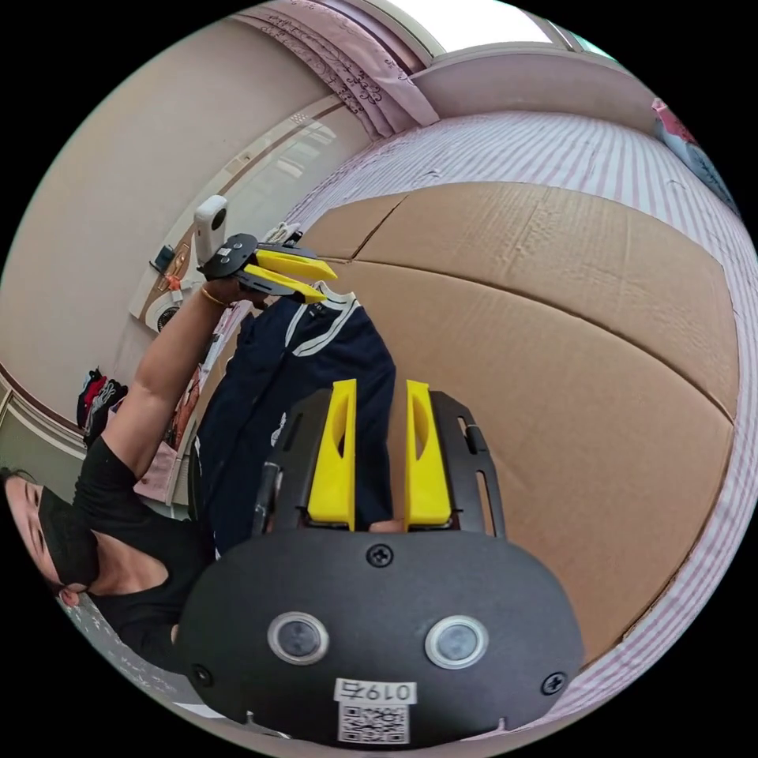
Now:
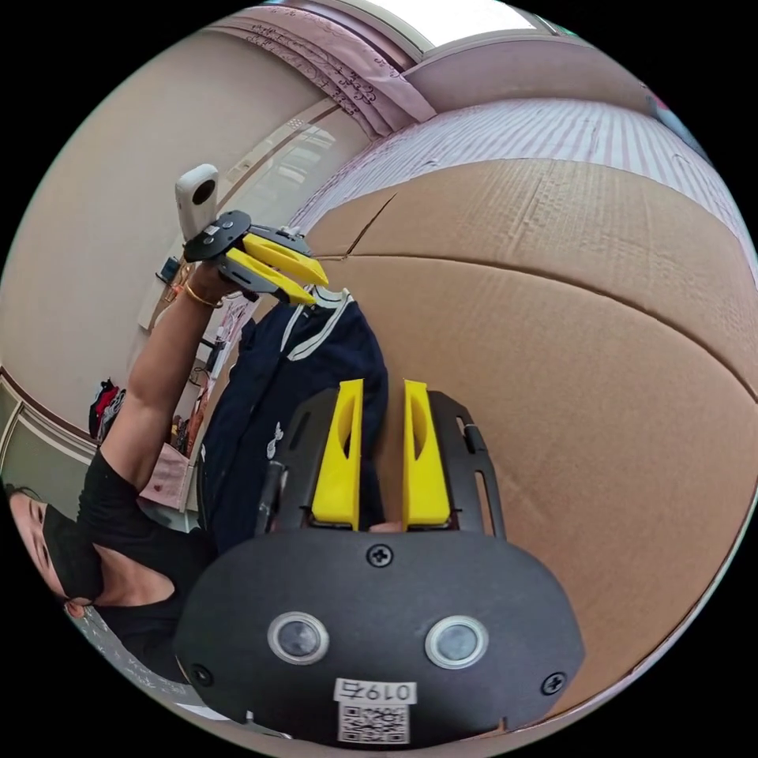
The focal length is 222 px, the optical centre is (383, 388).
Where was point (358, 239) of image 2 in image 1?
[363, 245]
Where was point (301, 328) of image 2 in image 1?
[306, 326]
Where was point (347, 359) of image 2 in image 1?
[355, 358]
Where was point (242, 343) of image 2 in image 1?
[240, 336]
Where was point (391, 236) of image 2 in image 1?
[395, 246]
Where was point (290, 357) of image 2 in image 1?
[296, 353]
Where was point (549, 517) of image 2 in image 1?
[528, 487]
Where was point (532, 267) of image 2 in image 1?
[520, 288]
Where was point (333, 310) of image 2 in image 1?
[339, 312]
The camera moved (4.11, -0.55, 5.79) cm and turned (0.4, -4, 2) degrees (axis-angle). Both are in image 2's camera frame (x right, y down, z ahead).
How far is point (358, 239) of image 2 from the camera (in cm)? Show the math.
Same point in image 1: (363, 245)
Lens distortion: too large to triangulate
Depth by eye ≈ 65.4 cm
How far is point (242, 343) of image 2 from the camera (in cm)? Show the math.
Same point in image 1: (240, 336)
Lens distortion: too large to triangulate
Depth by eye ≈ 91.5 cm
